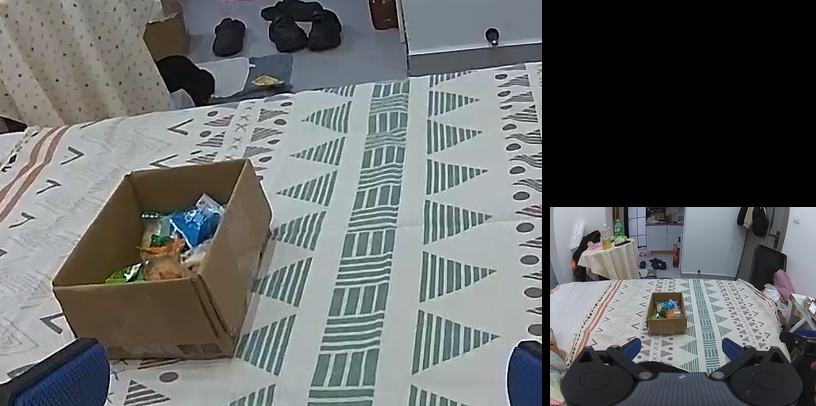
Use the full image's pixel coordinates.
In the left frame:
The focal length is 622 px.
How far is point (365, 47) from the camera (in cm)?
213.0
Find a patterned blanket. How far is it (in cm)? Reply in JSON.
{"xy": [539, 229], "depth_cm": 58.9}
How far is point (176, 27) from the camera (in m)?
2.378
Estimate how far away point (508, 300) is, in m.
0.526
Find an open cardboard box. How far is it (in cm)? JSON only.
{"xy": [148, 312], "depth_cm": 50.9}
